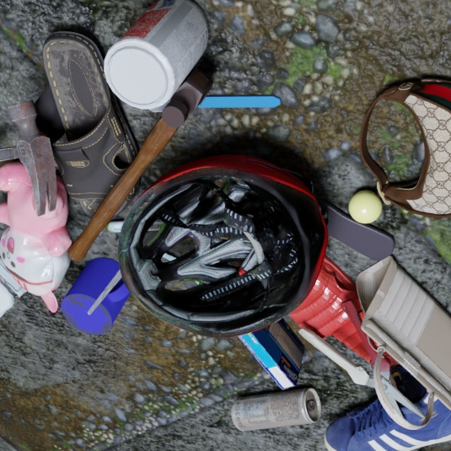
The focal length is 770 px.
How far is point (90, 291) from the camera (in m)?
1.095
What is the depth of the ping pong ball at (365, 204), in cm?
93.4
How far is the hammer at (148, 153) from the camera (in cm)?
93.5
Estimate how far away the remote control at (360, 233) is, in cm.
98.2
